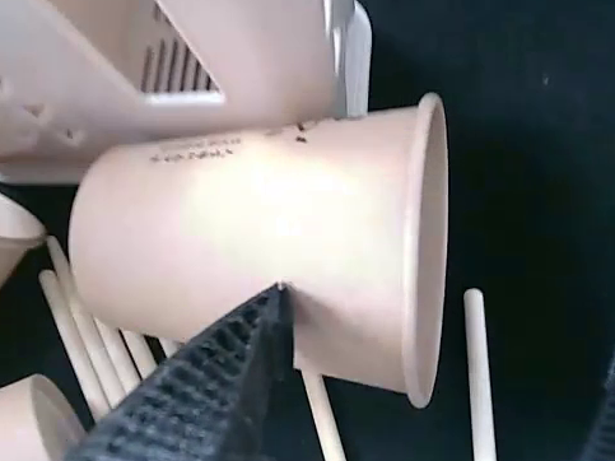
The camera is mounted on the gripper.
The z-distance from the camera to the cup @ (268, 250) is 132 mm.
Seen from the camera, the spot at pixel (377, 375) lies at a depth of 127 mm.
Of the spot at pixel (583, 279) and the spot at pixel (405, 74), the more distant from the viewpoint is the spot at pixel (405, 74).
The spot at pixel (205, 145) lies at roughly 150 mm from the camera.
